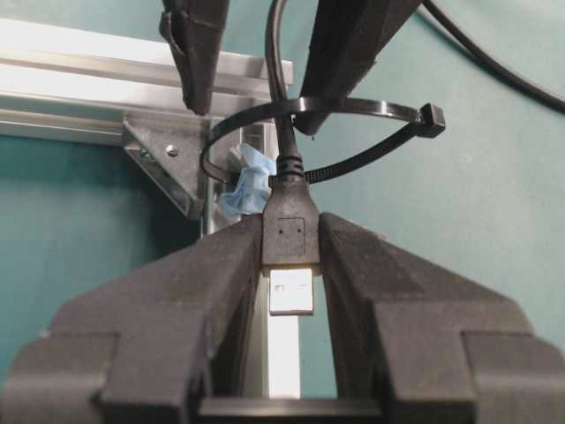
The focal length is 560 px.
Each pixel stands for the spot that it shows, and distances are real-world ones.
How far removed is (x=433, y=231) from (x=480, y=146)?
0.06 meters

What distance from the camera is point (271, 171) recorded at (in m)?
0.19

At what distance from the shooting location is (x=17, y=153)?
0.20 meters

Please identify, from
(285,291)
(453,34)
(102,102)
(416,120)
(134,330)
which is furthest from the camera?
(453,34)

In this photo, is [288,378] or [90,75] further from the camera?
[90,75]

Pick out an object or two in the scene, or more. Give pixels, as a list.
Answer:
- wire (275,79)

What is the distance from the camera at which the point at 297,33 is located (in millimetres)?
264

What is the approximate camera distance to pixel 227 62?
209mm

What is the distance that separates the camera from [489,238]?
0.25 meters

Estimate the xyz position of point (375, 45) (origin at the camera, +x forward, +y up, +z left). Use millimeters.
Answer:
(142, 41, -26)

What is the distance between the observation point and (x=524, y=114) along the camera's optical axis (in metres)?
0.28

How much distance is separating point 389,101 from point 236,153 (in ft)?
0.35

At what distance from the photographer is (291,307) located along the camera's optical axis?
0.422 ft

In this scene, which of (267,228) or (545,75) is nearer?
(267,228)

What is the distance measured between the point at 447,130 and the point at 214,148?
5.07 inches

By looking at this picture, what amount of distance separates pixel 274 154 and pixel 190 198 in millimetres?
33

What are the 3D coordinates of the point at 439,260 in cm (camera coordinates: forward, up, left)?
(11.9, -1.1, -3.5)

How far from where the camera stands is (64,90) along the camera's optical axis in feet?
0.61
